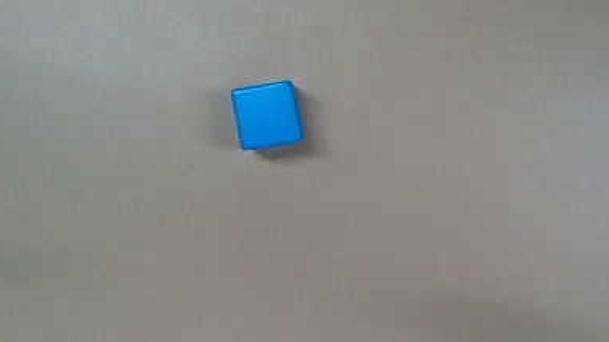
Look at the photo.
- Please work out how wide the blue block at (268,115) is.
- 5.1 cm
